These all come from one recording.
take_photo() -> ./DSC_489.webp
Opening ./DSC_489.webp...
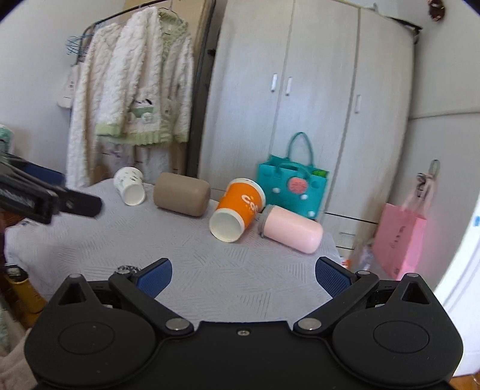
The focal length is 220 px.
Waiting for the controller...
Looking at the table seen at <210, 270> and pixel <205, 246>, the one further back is pixel <205, 246>.
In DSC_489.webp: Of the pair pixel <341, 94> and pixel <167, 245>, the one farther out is pixel <341, 94>.
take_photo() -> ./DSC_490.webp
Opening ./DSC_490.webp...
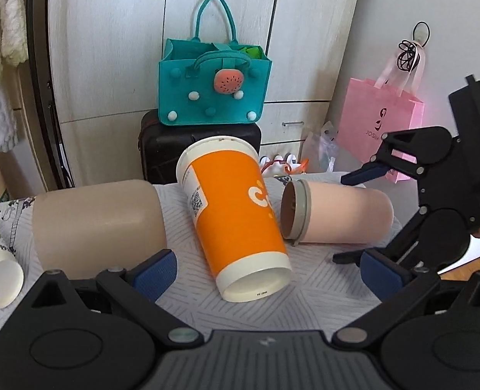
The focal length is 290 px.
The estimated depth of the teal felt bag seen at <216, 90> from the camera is 67.5 centimeters.
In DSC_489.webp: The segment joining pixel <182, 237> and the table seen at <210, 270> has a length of 9.3 centimeters.
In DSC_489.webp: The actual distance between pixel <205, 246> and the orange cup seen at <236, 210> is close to 8.1 centimeters.
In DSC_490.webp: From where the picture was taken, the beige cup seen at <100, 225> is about 19.2 centimeters away.
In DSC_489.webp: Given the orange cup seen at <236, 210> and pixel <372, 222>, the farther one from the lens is pixel <372, 222>.
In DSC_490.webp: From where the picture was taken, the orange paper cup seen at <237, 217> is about 21.8 centimeters away.
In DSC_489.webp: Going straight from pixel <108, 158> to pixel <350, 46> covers 162.2 centimeters.
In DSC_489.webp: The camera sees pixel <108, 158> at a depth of 131.5 centimeters.
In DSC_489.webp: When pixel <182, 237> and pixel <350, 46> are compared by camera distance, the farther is pixel <350, 46>.
